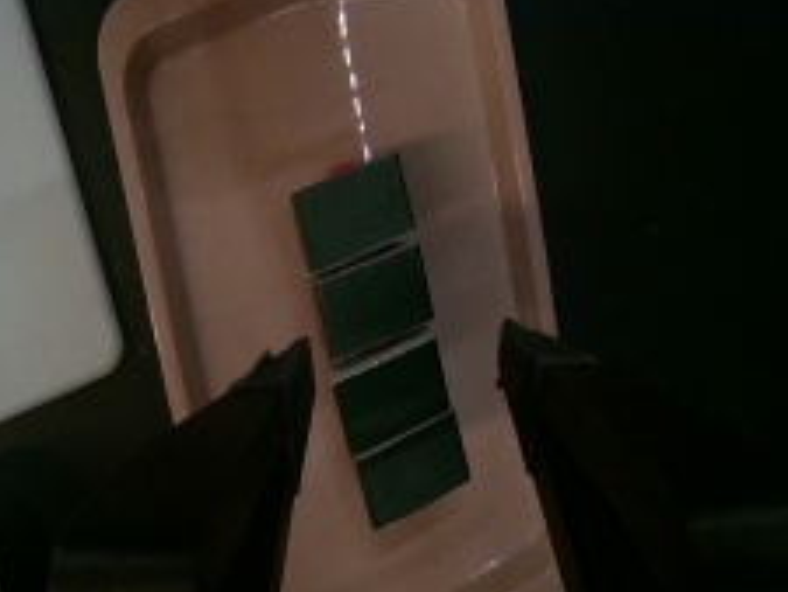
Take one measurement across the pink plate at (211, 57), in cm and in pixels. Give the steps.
Real size ≈ 15.6 cm
Edge pixels: (160, 351), (548, 273)
Apparent size = √((548 - 160)² + (351 - 273)²) = 396 px
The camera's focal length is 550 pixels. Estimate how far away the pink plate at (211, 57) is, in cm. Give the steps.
Distance from the camera = focal length · real size / apparent size = 550 · 15.6 / 396 = 21.7 cm
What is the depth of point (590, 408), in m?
0.10
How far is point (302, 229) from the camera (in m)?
0.19
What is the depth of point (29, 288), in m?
0.20
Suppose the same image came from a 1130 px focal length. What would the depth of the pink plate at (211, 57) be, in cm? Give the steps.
Distance from the camera = focal length · real size / apparent size = 1130 · 15.6 / 396 = 44.5 cm
